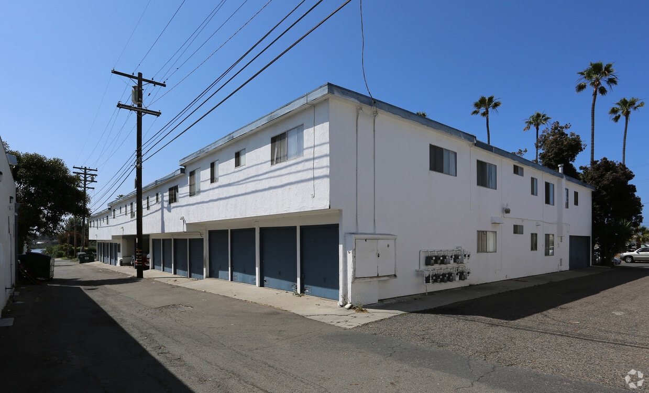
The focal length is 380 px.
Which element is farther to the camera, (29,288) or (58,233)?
(58,233)

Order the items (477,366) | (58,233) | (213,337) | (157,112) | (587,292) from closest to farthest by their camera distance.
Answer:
(477,366)
(213,337)
(587,292)
(157,112)
(58,233)

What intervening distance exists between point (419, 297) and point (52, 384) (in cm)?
957

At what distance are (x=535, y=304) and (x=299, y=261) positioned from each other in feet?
23.7

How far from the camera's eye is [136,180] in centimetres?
2173

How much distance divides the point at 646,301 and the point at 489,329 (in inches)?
293

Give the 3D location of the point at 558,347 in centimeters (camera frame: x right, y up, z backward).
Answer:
(410, -265, -674)

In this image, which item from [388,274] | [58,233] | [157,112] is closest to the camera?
[388,274]

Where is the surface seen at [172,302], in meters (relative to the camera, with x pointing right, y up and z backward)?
(-4.86, -3.38, -12.28)

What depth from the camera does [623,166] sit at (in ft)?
90.9

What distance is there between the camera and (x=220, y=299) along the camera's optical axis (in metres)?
12.9

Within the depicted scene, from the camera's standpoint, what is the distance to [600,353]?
6391 millimetres

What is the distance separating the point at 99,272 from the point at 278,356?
27443 mm

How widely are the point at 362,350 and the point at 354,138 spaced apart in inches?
238

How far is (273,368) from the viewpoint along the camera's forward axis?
225 inches

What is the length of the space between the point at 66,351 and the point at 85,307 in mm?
5646

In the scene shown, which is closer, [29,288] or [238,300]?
[238,300]

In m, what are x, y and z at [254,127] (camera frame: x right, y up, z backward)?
(-2.39, 2.36, -13.20)

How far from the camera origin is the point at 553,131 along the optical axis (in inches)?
1319

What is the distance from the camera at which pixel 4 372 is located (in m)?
5.66

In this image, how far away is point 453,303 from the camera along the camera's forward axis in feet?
36.6

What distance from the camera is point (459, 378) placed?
527cm

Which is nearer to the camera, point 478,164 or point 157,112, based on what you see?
point 478,164
